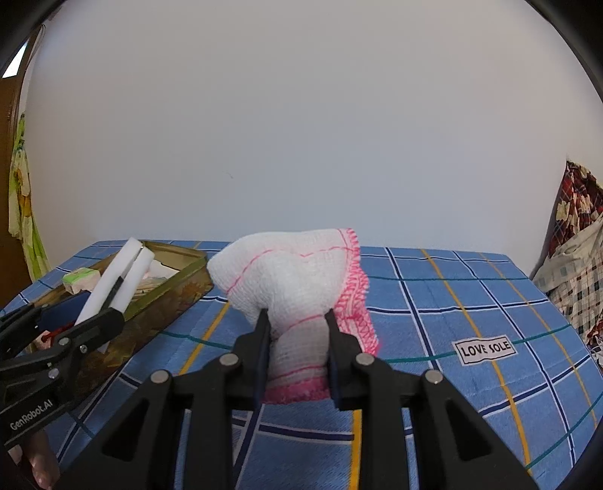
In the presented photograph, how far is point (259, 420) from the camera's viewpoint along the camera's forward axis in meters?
0.130

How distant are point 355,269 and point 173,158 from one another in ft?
1.435

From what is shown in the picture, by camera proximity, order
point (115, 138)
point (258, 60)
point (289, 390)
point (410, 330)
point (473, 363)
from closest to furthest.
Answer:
point (289, 390) → point (473, 363) → point (410, 330) → point (258, 60) → point (115, 138)

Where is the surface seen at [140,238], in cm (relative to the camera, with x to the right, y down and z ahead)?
(-38.5, -4.8, 48.1)

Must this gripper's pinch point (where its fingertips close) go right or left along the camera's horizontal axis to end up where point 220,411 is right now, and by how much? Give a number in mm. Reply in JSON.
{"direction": "left", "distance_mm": 21}

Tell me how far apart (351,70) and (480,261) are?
40.7cm

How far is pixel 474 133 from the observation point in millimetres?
282

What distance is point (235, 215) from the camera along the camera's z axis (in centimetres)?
42.3

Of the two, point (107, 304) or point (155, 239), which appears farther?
point (155, 239)

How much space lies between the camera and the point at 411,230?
390 mm

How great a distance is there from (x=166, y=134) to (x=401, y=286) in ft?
1.630

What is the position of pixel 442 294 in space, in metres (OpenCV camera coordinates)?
(0.192, 0.049, 0.252)

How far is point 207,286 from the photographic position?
0.893 feet

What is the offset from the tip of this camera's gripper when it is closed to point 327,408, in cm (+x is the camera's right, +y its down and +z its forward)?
(2.2, 7.1, 0.8)

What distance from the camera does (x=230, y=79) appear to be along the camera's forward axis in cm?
30.8

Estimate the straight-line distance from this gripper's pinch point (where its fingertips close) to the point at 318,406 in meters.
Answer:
0.073

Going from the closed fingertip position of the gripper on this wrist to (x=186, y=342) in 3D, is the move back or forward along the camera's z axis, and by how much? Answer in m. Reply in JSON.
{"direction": "forward", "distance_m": 0.070}

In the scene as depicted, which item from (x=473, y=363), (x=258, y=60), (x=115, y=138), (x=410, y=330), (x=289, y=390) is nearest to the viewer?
(x=289, y=390)

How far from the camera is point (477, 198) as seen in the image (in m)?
0.336

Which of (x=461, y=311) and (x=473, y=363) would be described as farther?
(x=461, y=311)

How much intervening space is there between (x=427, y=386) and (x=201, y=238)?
470mm

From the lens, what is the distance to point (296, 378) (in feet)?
0.273

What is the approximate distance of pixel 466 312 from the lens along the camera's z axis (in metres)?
0.216

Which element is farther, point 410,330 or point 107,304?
point 410,330

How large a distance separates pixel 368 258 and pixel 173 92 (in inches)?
19.09

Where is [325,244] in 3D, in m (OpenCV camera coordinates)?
(0.016, -0.006, 0.116)

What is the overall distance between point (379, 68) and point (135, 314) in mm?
480
